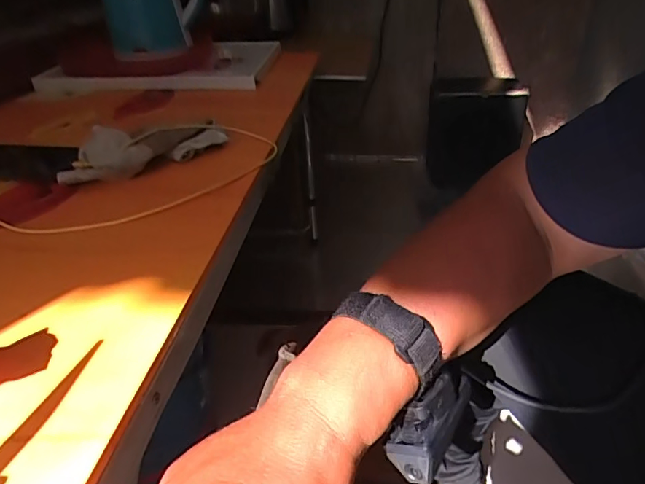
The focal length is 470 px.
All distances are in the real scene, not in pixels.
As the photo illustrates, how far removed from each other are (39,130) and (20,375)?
57.1cm

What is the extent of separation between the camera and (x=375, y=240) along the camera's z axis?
1.564 metres

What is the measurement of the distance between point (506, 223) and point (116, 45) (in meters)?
0.920

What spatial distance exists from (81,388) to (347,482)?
182 millimetres

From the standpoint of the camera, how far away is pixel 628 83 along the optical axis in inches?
9.95

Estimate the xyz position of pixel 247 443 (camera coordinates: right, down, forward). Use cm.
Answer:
(-3.7, 10.1, 23.8)

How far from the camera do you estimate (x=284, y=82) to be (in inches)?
45.60

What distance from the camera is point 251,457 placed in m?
0.228

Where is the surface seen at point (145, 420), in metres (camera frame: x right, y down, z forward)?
(-0.116, 0.118, 0.318)

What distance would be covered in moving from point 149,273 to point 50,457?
16.7cm

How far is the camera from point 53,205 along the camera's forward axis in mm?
520

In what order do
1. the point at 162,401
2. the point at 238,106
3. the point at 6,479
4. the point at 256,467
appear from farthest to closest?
1. the point at 238,106
2. the point at 162,401
3. the point at 6,479
4. the point at 256,467

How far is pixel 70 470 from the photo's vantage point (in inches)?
10.09

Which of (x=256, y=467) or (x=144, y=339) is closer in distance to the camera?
(x=256, y=467)

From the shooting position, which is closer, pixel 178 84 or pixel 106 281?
pixel 106 281

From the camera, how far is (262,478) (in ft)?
0.713

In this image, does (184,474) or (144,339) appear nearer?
(184,474)

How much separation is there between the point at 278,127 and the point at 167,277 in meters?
0.505

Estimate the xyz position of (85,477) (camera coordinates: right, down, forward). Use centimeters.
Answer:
(-12.2, 12.2, 25.2)

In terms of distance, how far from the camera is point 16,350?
33.8cm

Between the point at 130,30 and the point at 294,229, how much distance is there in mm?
629

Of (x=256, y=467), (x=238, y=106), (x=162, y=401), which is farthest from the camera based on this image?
(x=238, y=106)

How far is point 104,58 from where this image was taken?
3.220 ft
